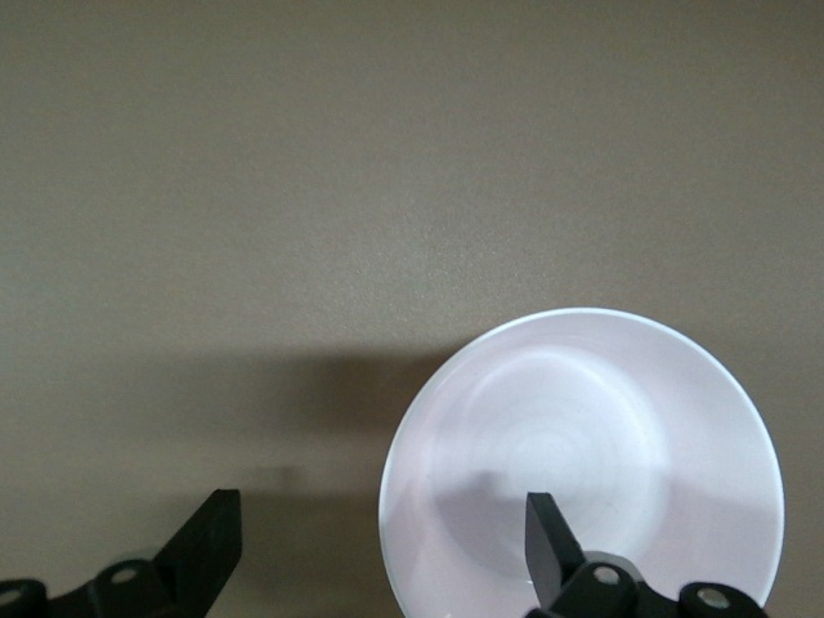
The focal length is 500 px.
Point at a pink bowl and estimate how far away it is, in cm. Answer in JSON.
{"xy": [580, 439], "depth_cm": 18.6}
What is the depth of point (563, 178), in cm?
19.2
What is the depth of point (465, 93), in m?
0.19
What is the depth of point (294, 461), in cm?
18.5
